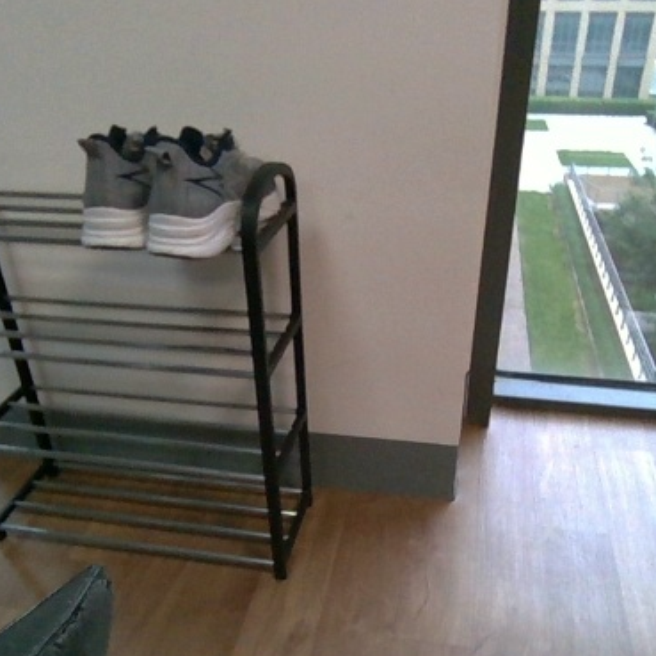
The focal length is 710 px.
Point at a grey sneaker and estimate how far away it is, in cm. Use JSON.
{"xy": [200, 173], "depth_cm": 75.0}
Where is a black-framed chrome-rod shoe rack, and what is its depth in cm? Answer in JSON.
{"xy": [164, 507], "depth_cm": 122.2}
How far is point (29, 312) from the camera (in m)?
1.096
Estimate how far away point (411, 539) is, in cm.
114.5
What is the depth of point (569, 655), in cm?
95.3
